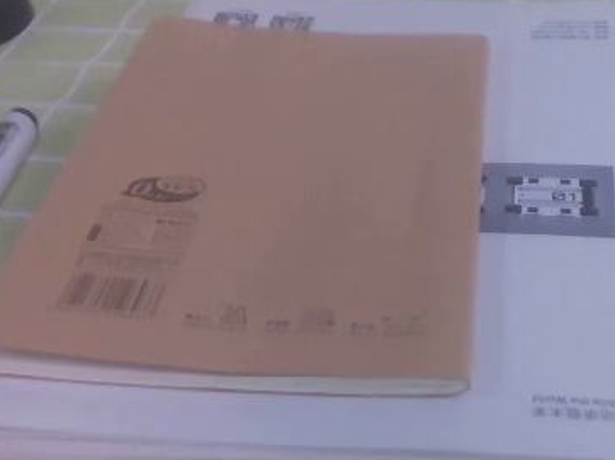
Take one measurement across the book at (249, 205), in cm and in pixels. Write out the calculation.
Actual size ≈ 14.0 cm
Edge pixels: (49, 195), (478, 218)
Apparent size = √((478 − 49)² + (218 − 195)²) = 430 px
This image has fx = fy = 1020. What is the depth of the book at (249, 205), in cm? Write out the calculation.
Distance from the camera = focal length × actual size ÷ apparent size = 1020 × 14.0 ÷ 430 = 33.2 cm
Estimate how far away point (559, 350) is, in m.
0.295
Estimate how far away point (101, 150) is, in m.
0.359
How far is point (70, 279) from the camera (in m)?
0.306
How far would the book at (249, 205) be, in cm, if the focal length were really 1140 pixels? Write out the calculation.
Distance from the camera = focal length × actual size ÷ apparent size = 1140 × 14.0 ÷ 430 = 37.1 cm
